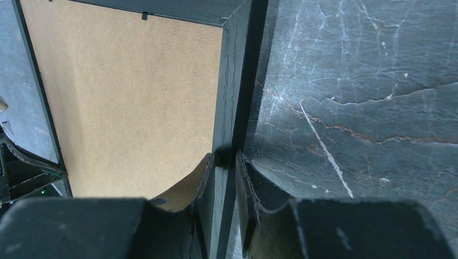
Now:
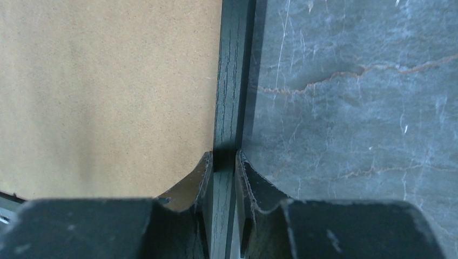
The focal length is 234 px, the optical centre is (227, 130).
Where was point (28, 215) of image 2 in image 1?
on the gripper
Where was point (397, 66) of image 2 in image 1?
out of view
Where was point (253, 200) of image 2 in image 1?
on the gripper
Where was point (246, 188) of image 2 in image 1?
on the gripper
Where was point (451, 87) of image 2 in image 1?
out of view
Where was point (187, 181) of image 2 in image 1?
on the gripper
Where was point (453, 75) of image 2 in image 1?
out of view
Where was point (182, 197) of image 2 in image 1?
on the gripper
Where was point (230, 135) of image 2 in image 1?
moved
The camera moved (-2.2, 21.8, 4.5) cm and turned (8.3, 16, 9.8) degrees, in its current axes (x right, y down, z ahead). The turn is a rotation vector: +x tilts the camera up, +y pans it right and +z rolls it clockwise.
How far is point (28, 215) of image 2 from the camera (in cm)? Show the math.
In image 1: it moves with the camera, so can't triangulate
Depth ≈ 3.2 cm
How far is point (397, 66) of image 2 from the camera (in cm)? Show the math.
In image 1: out of view, so can't triangulate
Depth ≈ 11.7 cm
